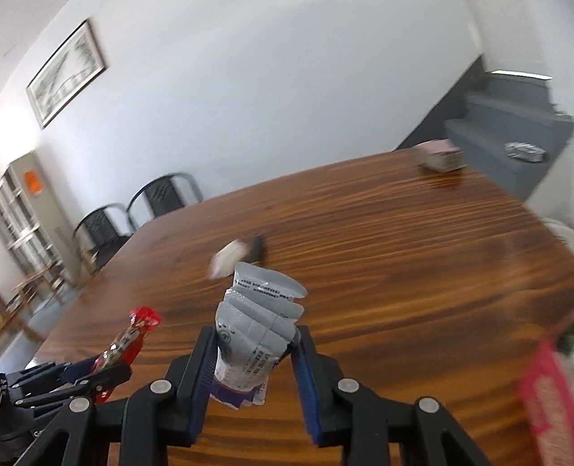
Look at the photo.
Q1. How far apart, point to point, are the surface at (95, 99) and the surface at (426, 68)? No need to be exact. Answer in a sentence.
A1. The Euclidean distance from the surface at (95, 99) to the surface at (426, 68) measures 2.5 meters.

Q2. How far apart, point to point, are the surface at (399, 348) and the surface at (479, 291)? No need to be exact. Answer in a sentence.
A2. The Euclidean distance from the surface at (399, 348) to the surface at (479, 291) measures 0.1 meters.

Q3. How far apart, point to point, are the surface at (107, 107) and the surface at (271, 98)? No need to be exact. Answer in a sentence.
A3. The Euclidean distance from the surface at (107, 107) to the surface at (271, 98) measures 1.4 meters.

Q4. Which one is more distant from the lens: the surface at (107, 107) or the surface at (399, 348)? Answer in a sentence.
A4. As for the surface at (107, 107) and the surface at (399, 348), the farther away is the surface at (107, 107).

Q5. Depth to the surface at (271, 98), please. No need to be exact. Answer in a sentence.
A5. The depth at the surface at (271, 98) is 1.7 meters.

